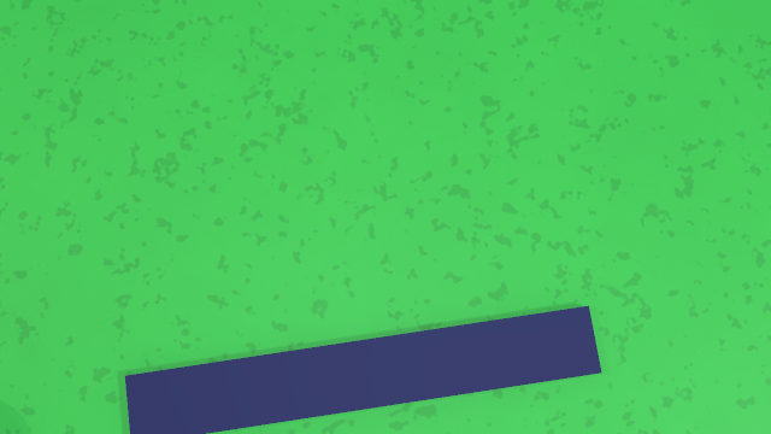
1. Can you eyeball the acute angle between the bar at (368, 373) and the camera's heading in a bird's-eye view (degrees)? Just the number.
80
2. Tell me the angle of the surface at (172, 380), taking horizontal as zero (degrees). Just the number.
0
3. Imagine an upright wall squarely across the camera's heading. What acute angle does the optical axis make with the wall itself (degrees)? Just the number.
10
